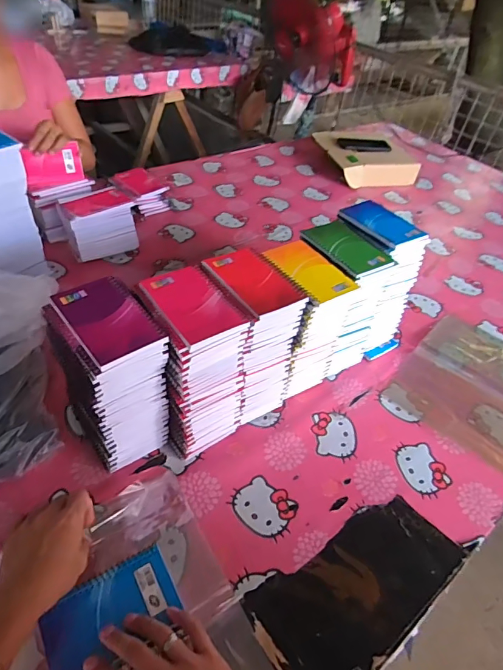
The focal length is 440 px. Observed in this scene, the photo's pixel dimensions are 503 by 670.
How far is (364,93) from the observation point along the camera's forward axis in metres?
2.242

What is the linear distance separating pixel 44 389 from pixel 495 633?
5.196 ft

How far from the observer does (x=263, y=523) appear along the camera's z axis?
603 mm

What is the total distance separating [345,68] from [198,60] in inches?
34.09

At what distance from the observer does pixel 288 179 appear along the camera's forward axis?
4.698ft

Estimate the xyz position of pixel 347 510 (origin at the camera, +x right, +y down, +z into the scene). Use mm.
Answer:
(137, 251, 627)

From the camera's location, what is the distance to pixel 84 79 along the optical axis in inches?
79.39

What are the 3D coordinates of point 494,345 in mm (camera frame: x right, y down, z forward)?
(525, 22, 950)

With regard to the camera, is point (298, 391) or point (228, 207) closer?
point (298, 391)

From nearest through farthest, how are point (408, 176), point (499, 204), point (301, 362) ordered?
1. point (301, 362)
2. point (408, 176)
3. point (499, 204)

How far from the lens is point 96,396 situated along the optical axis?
49.0 cm

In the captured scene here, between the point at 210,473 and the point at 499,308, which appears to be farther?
the point at 499,308

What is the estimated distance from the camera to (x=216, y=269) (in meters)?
0.600

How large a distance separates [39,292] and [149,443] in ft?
0.875

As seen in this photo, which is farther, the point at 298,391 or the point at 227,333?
the point at 298,391

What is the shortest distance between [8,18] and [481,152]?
166.8 cm

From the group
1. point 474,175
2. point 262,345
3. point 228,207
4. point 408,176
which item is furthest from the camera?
point 474,175

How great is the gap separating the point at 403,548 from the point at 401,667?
3.301 ft

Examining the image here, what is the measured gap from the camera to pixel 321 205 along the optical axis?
4.385 ft

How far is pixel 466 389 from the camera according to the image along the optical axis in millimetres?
840

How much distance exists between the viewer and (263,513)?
2.010 feet

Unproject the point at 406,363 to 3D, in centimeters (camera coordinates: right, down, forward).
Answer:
(29.8, 5.5, 84.7)

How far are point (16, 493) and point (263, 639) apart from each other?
1.216ft
